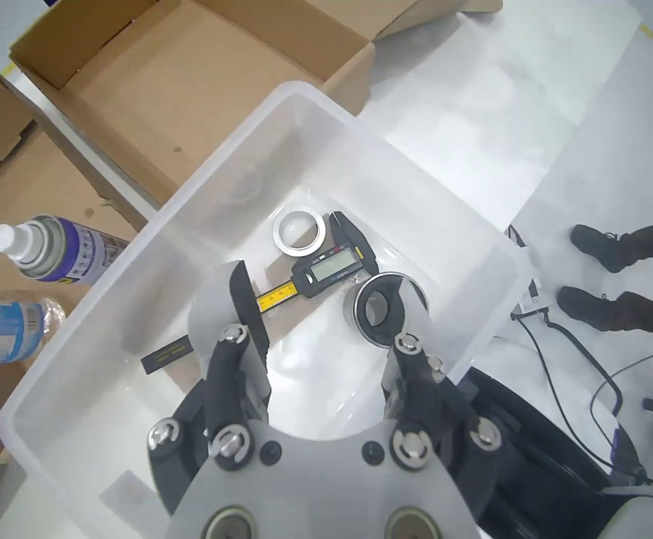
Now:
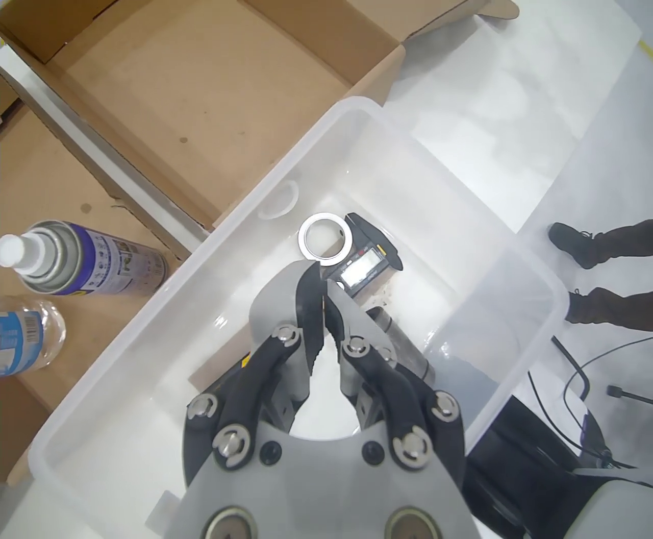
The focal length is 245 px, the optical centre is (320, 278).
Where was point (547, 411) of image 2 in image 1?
[571, 425]
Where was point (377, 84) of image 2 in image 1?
[349, 83]
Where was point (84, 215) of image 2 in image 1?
[86, 218]
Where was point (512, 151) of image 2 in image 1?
[501, 141]
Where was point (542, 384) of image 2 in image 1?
[566, 396]
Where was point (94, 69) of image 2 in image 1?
[101, 91]
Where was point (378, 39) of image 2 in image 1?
[348, 41]
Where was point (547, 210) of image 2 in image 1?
[567, 212]
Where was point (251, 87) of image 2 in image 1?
[238, 97]
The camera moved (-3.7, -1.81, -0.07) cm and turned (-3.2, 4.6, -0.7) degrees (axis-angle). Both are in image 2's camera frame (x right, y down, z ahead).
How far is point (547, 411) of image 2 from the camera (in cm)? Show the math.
Same point in image 1: (571, 425)
Lens distortion: too large to triangulate
Depth by eye ≈ 60.0 cm
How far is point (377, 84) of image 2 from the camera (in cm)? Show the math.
Same point in image 1: (349, 83)
Lens distortion: too large to triangulate
Depth by eye ≈ 19.5 cm
